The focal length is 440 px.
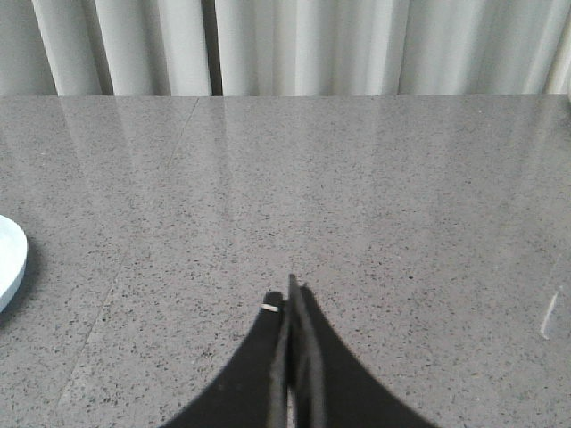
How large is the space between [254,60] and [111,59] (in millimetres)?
218

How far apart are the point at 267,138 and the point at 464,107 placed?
1.006 ft

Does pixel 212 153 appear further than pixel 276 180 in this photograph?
Yes

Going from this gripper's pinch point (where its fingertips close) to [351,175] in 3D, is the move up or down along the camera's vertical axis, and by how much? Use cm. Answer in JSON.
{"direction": "up", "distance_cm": 6.4}

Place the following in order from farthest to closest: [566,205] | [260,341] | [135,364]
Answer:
[566,205]
[135,364]
[260,341]

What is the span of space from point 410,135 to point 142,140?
13.65 inches

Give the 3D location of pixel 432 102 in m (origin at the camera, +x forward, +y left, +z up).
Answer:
(0.672, -0.228, 0.153)

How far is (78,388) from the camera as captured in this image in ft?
0.89

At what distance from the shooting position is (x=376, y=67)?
69.1 cm

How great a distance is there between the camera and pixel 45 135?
1.894 feet

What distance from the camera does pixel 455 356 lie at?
0.953ft

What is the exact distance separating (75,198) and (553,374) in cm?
43.5

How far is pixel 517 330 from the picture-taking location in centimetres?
30.8

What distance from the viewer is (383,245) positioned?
385 mm

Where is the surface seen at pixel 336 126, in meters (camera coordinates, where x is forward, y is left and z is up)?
(0.603, -0.074, 0.106)

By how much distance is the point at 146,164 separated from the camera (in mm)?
512

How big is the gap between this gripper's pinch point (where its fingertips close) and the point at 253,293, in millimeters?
225

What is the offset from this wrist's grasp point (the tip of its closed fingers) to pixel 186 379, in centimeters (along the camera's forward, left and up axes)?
(16.0, 6.3, -7.8)

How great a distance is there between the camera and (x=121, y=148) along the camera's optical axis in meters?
0.55

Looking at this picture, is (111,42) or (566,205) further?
(111,42)

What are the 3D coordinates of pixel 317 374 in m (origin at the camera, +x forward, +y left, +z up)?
(0.075, -0.006, -0.029)

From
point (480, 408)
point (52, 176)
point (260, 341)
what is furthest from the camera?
point (52, 176)

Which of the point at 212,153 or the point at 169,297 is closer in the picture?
the point at 169,297

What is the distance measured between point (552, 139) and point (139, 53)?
1.957 ft

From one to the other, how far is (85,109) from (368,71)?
435 mm

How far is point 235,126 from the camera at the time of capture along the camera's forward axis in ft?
1.98

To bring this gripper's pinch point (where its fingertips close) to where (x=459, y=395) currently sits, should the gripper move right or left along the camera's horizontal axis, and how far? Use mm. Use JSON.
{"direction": "right", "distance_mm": 104}
